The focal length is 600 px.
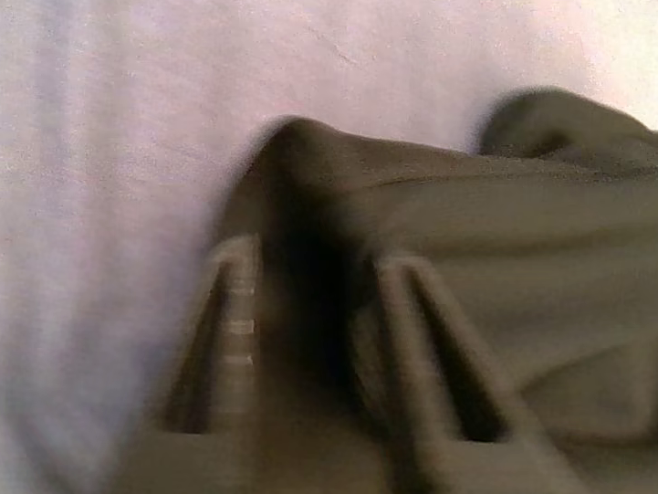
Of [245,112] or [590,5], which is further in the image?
[590,5]

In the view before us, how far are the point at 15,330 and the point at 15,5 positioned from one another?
9.6 cm

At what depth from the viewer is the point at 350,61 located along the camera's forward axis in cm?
28.8

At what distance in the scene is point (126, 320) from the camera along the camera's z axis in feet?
0.605

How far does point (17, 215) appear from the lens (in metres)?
0.159

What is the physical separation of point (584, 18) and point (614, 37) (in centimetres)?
6.8

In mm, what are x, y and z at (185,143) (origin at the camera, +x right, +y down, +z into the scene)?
(-51, -36, 208)

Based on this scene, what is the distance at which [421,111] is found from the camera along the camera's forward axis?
0.327 m

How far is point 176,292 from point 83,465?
0.204ft

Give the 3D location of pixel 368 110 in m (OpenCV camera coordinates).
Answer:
(0.018, -0.065, 0.293)

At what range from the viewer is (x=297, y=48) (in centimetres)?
26.2

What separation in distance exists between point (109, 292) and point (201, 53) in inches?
3.86

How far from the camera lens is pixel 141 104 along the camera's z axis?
0.647 feet

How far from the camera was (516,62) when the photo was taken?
41.6cm

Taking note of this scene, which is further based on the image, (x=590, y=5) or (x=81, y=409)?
(x=590, y=5)

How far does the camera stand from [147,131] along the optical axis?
196 millimetres

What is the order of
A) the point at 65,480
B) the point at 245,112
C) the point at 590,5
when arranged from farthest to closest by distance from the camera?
the point at 590,5, the point at 245,112, the point at 65,480

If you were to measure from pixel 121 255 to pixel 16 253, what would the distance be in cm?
3.4

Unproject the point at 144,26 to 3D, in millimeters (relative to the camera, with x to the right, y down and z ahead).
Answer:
(-64, -77, 204)

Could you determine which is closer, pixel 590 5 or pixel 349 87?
pixel 349 87

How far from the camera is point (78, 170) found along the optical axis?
0.573ft

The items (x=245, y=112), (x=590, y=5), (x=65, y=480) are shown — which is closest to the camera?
(x=65, y=480)
